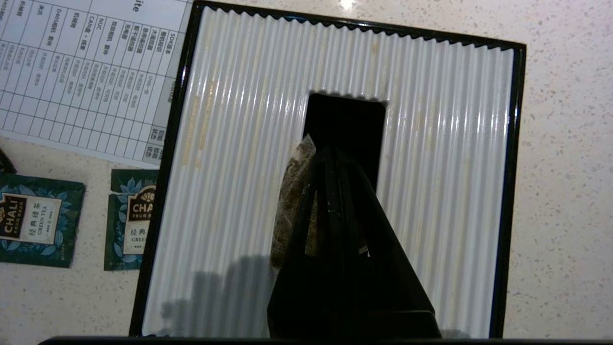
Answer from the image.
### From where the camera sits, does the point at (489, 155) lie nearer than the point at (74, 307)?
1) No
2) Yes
2) Yes

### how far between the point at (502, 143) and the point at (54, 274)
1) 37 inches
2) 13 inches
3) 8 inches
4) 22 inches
2) 13 inches

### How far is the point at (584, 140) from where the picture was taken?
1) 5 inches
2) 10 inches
2) 10 inches

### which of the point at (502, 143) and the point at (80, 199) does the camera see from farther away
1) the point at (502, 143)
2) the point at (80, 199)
2) the point at (80, 199)

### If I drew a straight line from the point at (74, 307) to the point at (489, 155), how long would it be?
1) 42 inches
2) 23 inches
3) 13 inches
3) 13 inches

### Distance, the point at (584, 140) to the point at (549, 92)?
2 inches

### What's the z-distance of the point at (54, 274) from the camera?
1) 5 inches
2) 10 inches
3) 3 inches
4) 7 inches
2) 10 inches

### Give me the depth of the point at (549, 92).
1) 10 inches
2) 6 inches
1) 10 inches

